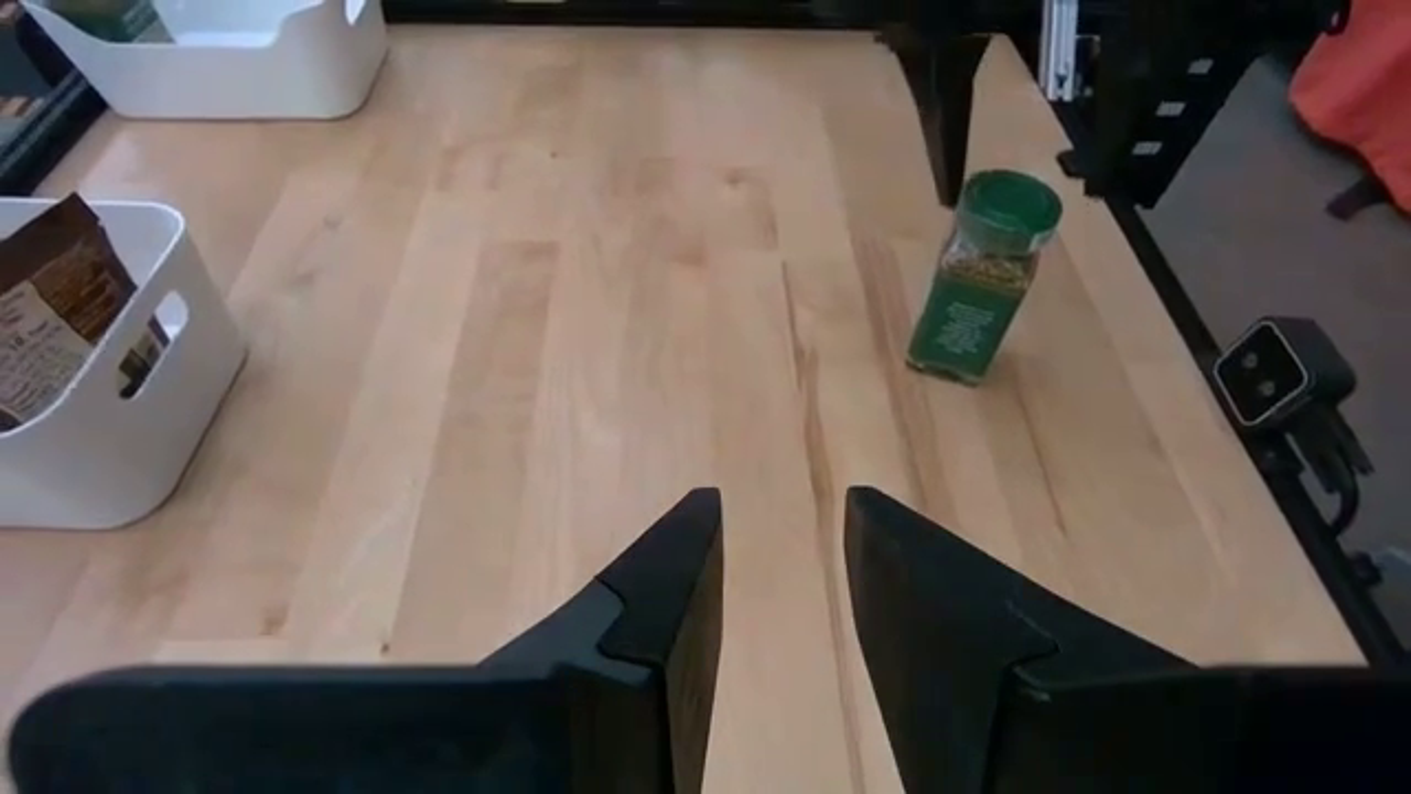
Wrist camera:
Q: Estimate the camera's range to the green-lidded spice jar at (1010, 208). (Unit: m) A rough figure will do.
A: Looks like 0.32 m.
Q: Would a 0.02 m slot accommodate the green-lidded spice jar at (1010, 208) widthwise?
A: No.
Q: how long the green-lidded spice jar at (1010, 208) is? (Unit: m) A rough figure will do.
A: 0.11 m, roughly.
